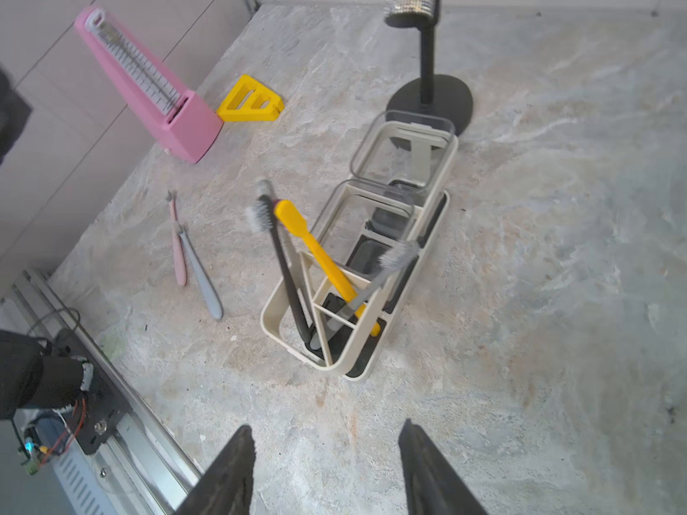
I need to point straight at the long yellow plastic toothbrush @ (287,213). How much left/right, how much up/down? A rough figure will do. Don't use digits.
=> Left by twenty-seven millimetres, up by thirty-seven millimetres.
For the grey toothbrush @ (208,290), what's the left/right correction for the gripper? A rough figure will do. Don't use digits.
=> Left by one hundred seventy-four millimetres.
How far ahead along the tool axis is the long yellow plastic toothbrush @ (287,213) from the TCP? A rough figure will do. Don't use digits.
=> One hundred seventeen millimetres.
